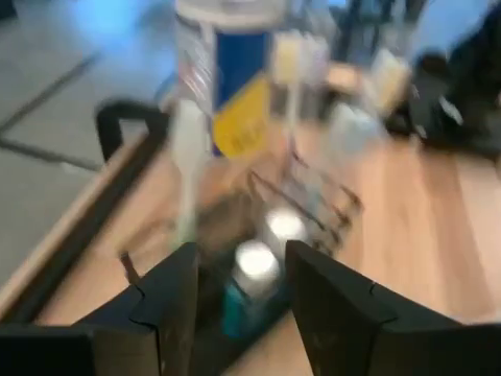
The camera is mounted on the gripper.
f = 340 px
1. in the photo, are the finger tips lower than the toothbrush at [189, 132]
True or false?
true
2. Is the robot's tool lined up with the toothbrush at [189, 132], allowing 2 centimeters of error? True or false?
false
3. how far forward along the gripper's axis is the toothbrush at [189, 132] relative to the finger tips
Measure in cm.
5.5 centimeters
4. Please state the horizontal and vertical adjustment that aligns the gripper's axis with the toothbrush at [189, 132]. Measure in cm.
left by 2.1 centimeters, then up by 2.8 centimeters
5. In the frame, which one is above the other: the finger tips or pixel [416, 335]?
the finger tips
